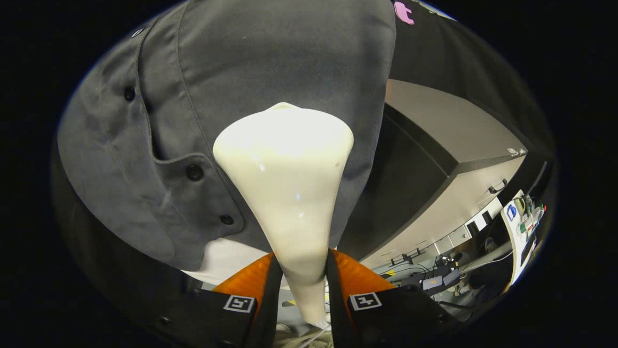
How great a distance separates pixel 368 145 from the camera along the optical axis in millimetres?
163

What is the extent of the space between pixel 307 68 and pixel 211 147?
99mm

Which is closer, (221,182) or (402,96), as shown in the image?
(221,182)

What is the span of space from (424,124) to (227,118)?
166 millimetres

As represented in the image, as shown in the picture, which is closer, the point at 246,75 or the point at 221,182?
the point at 246,75

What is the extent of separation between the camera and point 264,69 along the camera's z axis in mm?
95

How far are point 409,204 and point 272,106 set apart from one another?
165 mm

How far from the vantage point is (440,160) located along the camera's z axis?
10.9 cm

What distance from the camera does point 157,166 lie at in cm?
10.8

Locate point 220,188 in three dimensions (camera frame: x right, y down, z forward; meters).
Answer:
(-0.080, 0.014, 0.143)

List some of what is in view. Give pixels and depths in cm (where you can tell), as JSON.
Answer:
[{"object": "small blue sticker", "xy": [511, 211]}, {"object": "steamer", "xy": [288, 197]}, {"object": "matching marker", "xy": [365, 301], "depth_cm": 5.6}, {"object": "small square coded marker", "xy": [239, 303], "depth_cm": 5.4}]

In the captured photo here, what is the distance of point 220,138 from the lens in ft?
0.385

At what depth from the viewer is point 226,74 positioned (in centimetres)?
9.0

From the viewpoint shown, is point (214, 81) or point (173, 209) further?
point (173, 209)

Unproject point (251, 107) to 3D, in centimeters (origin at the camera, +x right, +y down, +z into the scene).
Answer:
(-4.1, -5.6, 11.2)

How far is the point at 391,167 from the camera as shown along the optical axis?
175 mm

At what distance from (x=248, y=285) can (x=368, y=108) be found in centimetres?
17.4

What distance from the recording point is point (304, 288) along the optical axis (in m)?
0.113
